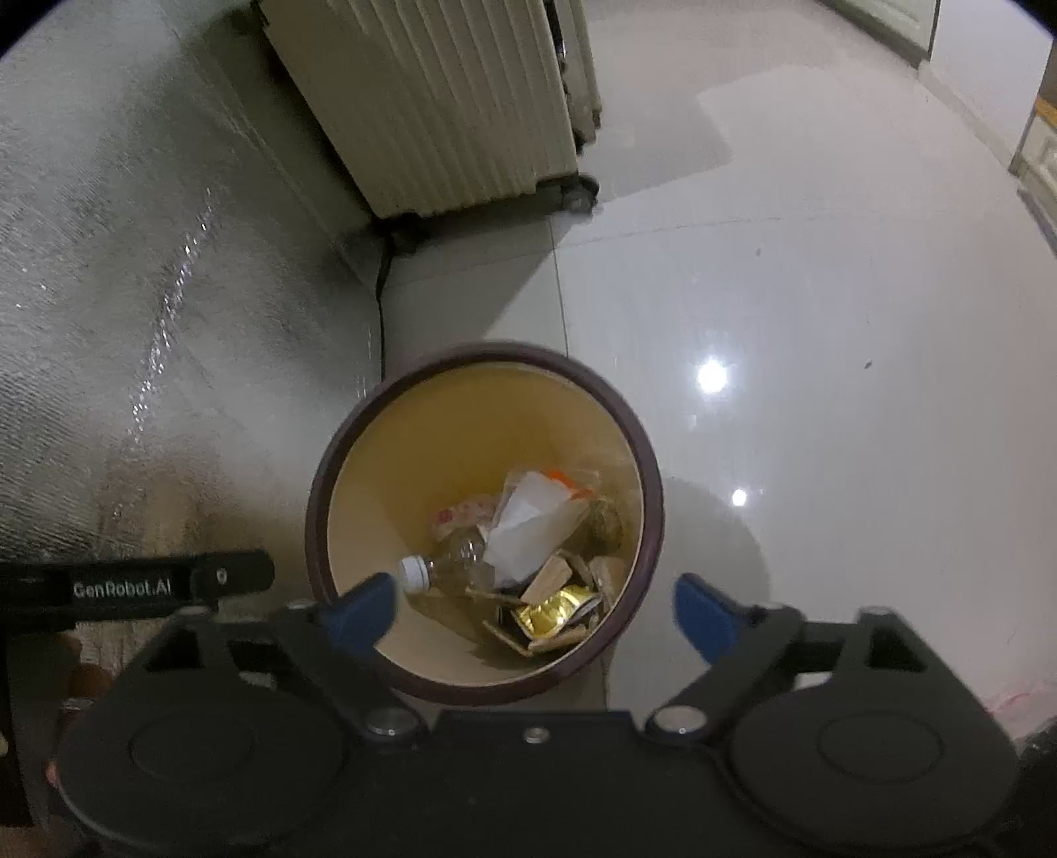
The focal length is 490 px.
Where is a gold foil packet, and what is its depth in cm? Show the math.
Pixel: (570, 606)
Endpoints: (521, 628), (597, 594)
Size in the image = √((597 - 521)² + (628 - 594)²) = 83 px
True size ≈ 6.3 cm
Distance = focal length × true size / size in the image = 490 × 6.3 / 83 = 37.2 cm
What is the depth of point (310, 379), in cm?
52.3
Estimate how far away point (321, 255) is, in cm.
56.7
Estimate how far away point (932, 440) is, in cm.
49.1
